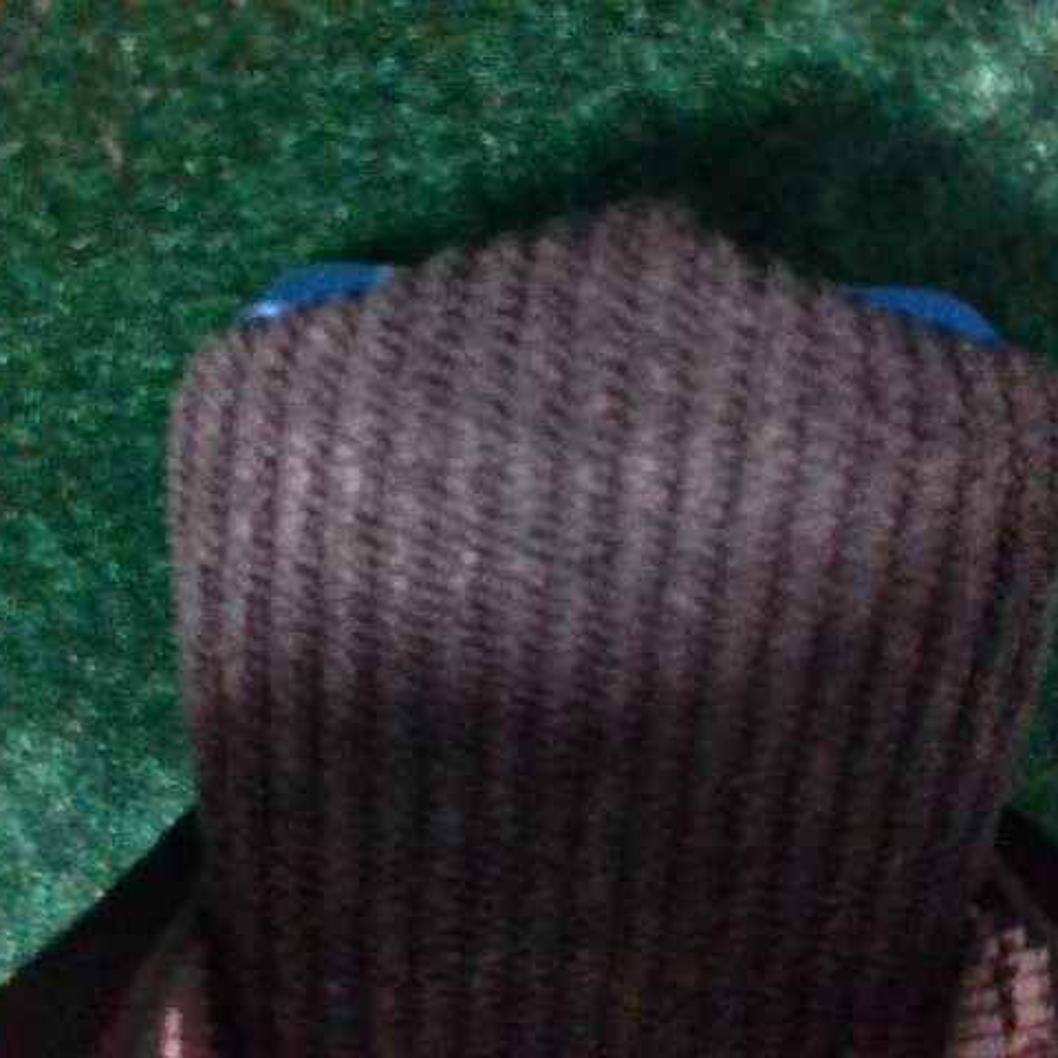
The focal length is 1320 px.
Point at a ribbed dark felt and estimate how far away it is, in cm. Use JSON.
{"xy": [620, 567], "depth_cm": 7.7}
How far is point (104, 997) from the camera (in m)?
0.071
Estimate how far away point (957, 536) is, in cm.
7.8
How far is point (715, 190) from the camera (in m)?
0.094
